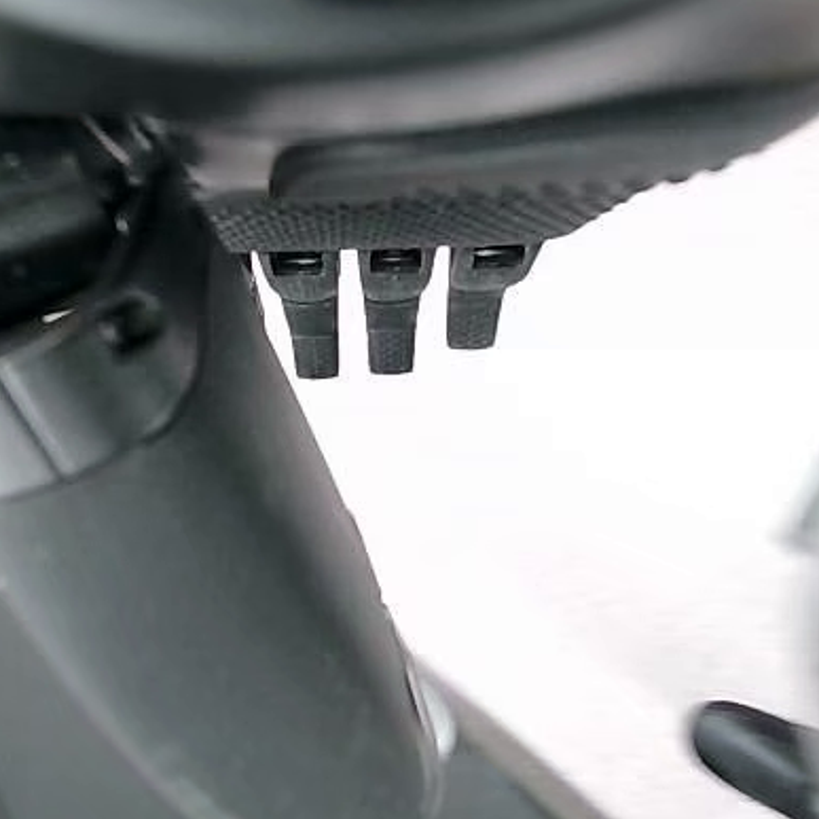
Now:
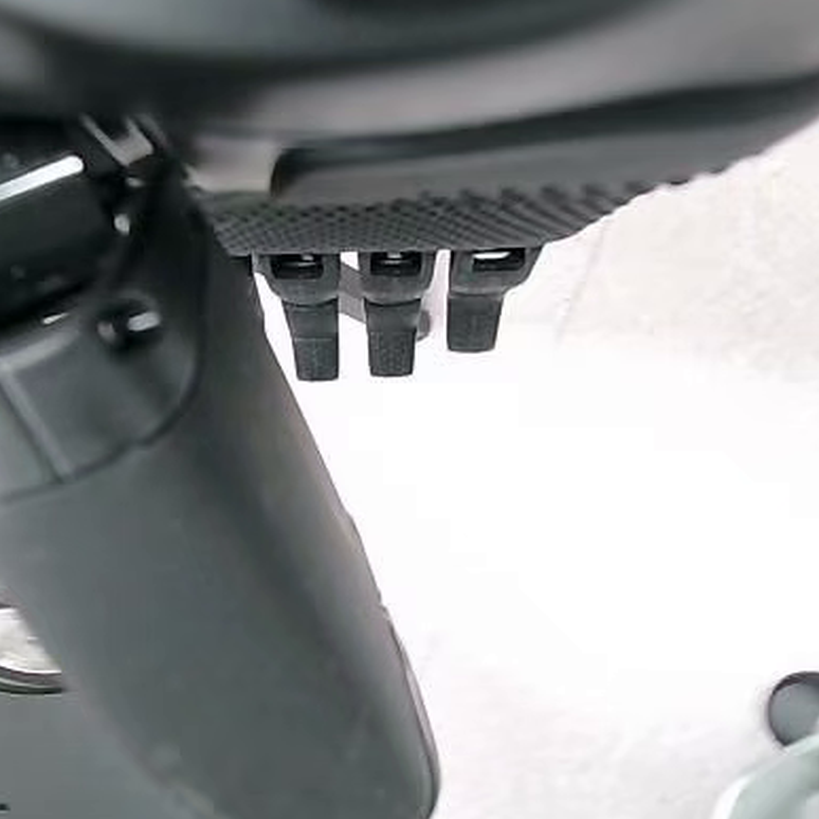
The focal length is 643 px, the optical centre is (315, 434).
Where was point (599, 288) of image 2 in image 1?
hidden
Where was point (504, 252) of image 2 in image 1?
on the gripper
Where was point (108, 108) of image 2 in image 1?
on the gripper
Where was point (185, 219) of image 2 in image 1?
on the gripper
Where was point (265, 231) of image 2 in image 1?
on the gripper
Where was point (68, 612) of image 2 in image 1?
on the gripper
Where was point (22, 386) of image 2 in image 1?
on the gripper
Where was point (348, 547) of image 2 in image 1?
on the gripper
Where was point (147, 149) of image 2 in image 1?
on the gripper
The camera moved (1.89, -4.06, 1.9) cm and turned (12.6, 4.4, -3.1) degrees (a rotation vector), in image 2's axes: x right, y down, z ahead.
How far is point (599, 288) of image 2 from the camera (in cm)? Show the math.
Match in image 1: hidden, so can't triangulate
Depth by eye ≈ 50.9 cm
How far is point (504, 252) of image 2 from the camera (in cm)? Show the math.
Match in image 1: it moves with the camera, so can't triangulate
Depth by eye ≈ 12.2 cm
